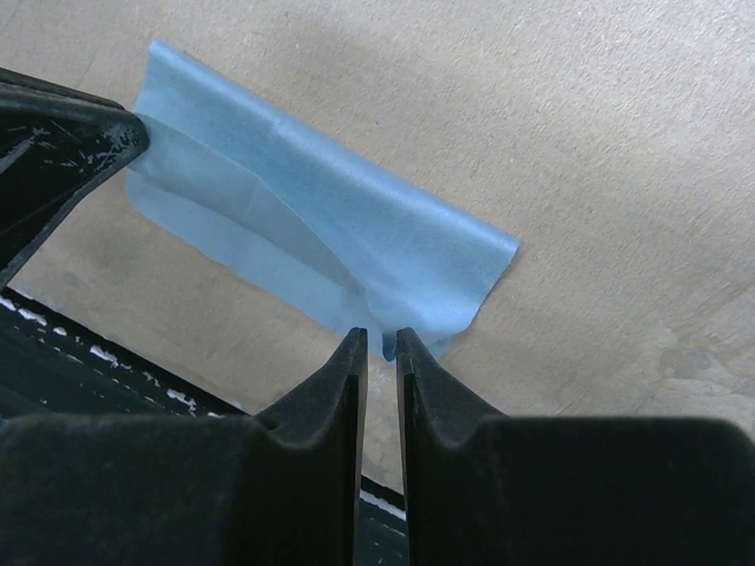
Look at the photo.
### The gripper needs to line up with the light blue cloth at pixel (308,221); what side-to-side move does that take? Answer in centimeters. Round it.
My estimate is 3 centimeters left.

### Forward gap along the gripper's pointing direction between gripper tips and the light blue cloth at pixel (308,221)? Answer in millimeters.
Roughly 43 millimeters ahead of the tips.

